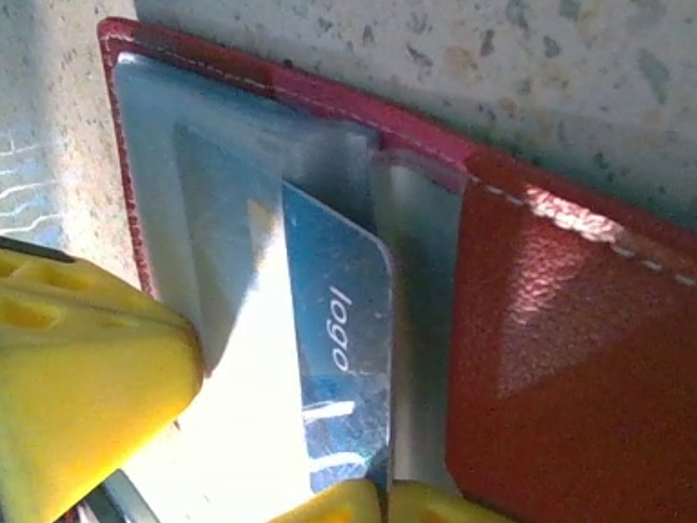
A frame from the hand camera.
The 3D distance between pixel (327, 4) and the red leaf located at (667, 393) comes to 2.4in.
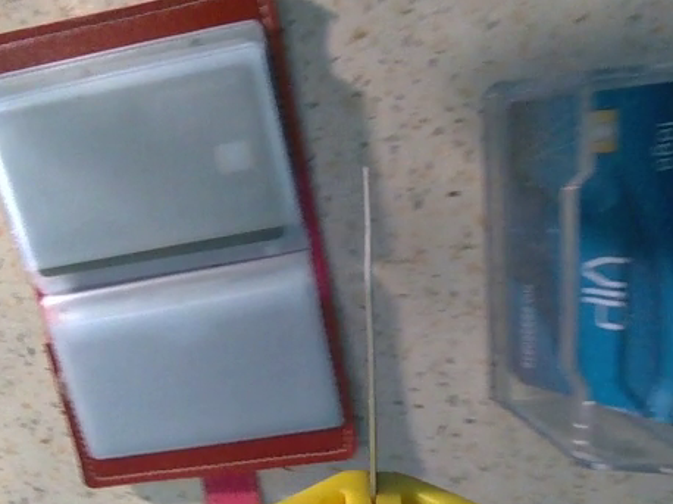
The 3D distance between pixel (537, 25) and pixel (156, 30) comes to 4.5in.
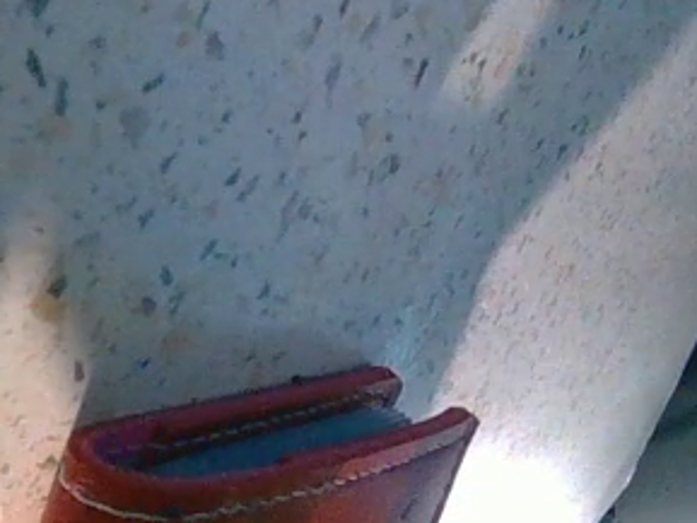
The 3D distance between the card holder located at (254, 500) and pixel (95, 292) comes to 1.0in.
